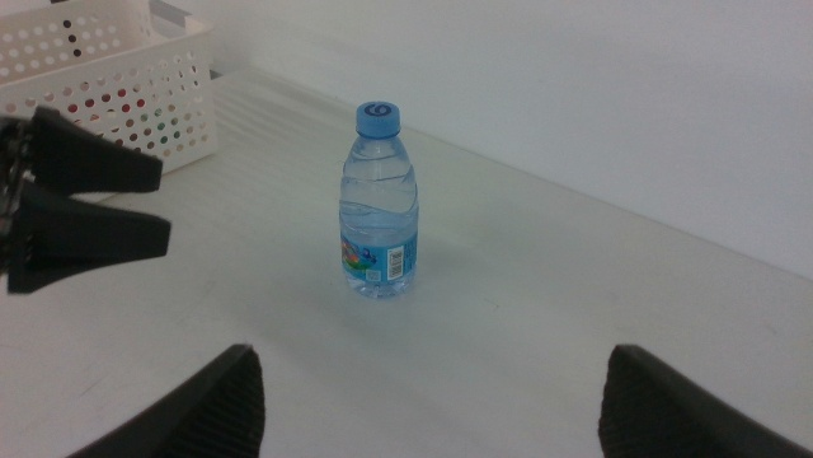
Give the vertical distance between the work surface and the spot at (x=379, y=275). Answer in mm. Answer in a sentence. It's 36 millimeters up.
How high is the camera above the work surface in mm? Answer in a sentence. The camera is at 354 millimeters.
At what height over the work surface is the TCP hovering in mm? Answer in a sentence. The drop is 256 millimeters.
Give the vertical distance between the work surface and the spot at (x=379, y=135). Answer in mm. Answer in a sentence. It's 156 millimeters up.
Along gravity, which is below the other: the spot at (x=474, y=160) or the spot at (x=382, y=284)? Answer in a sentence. The spot at (x=474, y=160) is lower.
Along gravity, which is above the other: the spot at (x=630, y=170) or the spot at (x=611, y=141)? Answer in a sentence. It's the spot at (x=611, y=141).
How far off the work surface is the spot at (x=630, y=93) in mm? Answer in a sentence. It's 124 millimeters up.
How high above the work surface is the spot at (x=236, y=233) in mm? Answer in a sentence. Its height is 0 millimeters.
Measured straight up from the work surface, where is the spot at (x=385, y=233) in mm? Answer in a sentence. It's 77 millimeters up.
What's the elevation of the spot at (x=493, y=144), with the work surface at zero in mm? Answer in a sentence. It's 18 millimeters up.
